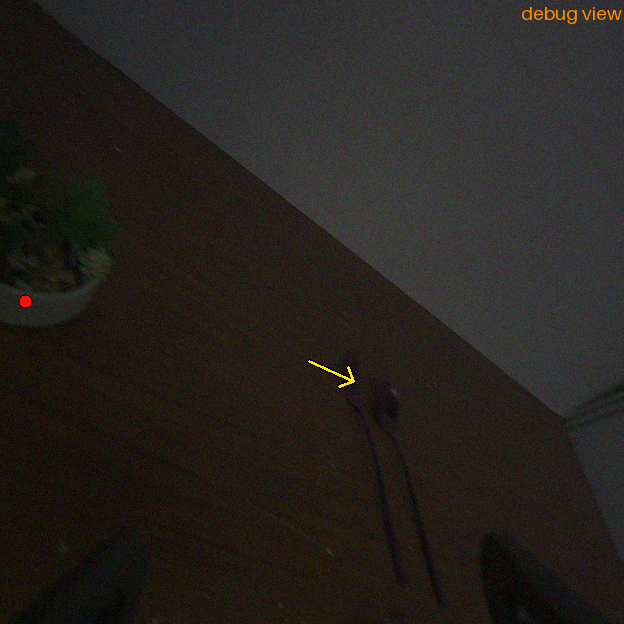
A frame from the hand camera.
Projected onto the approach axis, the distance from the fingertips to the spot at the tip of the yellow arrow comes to 29.8 cm.
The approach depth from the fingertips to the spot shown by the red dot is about 14.2 cm.
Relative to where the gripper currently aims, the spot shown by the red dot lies 17.8 cm to the left and 0.6 cm up.
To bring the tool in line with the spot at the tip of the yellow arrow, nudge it right.
